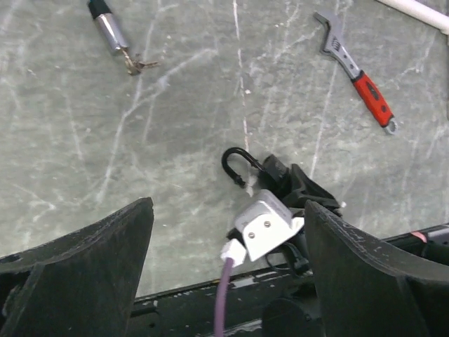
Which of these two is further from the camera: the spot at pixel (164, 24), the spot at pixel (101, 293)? spot at pixel (164, 24)
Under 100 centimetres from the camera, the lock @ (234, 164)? yes
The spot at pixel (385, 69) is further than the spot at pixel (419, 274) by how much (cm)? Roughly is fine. 49
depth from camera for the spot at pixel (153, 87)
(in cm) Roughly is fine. 39
